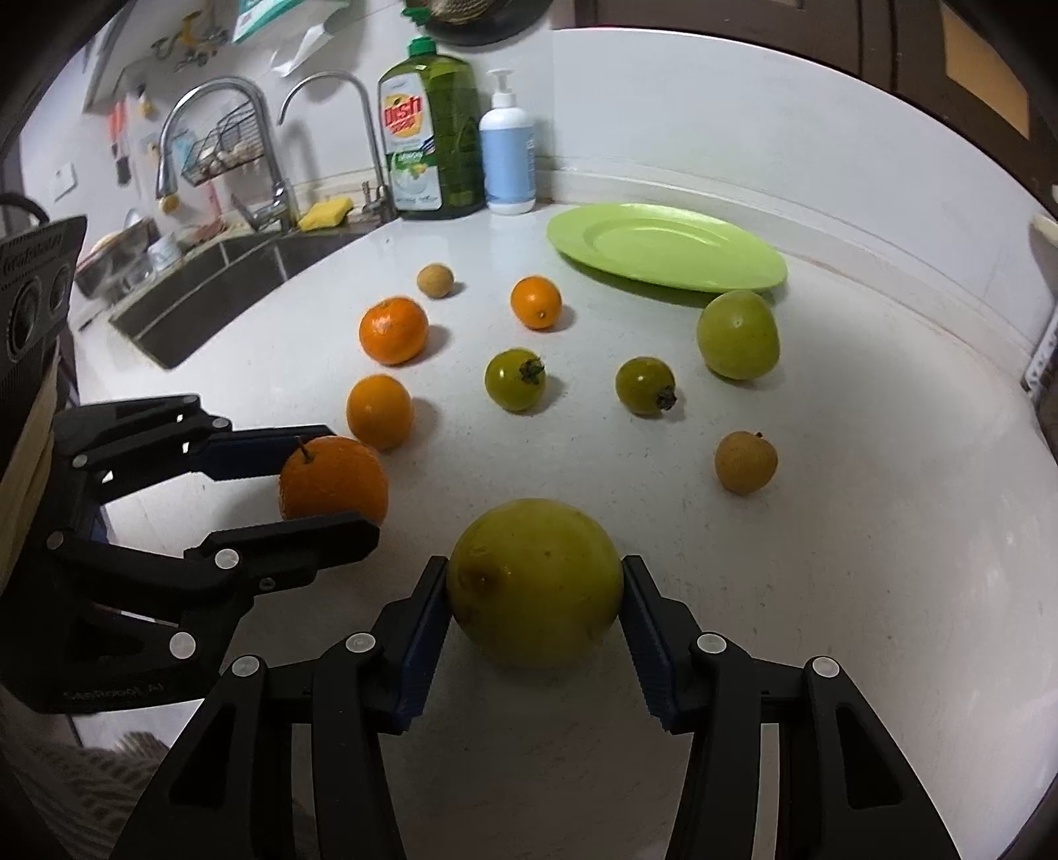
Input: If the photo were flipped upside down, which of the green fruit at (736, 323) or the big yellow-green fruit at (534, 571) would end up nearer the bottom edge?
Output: the green fruit
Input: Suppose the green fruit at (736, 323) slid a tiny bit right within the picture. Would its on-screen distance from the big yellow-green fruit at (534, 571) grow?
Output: yes
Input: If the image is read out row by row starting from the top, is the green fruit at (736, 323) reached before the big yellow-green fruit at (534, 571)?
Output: yes
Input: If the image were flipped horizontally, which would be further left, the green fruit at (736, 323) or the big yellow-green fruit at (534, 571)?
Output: the green fruit
